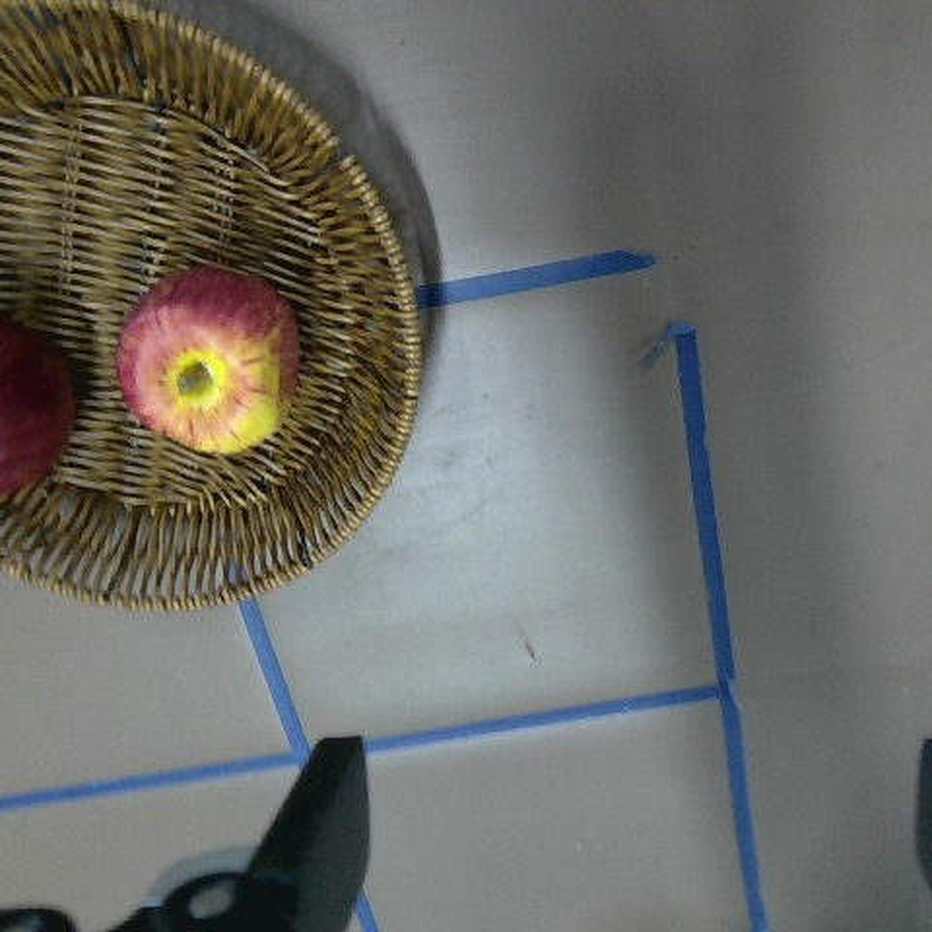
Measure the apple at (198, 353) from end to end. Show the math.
True size ≈ 6.7 cm
Edges: (123, 328), (296, 386)
Size in the image = √((296 - 123)² + (386 - 328)²) = 182 px
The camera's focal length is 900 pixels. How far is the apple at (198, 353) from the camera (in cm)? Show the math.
Distance from the camera = focal length · true size / size in the image = 900 · 6.7 / 182 = 33.1 cm
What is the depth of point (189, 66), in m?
0.333
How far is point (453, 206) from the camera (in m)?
0.378
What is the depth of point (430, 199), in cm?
37.7
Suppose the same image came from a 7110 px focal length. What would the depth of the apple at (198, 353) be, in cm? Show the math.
Distance from the camera = focal length · true size / size in the image = 7110 · 6.7 / 182 = 261.7 cm
